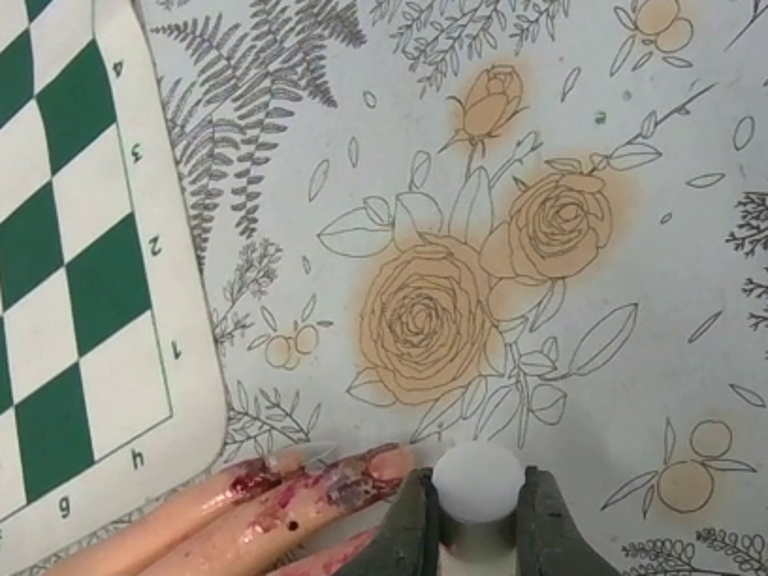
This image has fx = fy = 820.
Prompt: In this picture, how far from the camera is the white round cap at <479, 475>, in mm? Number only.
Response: 134

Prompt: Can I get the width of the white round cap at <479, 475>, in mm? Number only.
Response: 14

